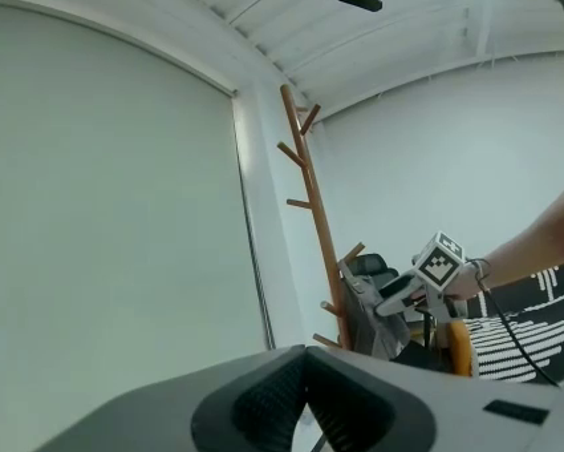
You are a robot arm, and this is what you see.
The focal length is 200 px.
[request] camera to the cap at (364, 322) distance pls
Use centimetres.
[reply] Roughly 37.0 centimetres from the viewpoint.
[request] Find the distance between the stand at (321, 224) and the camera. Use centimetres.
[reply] Close to 50.1 centimetres.
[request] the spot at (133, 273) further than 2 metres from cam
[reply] Nope
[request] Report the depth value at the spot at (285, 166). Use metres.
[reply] Maybe 1.490 metres.
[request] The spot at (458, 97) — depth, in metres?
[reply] I'd estimate 1.581 metres.
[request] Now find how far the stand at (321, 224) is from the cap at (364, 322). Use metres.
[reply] Just about 0.256 metres.
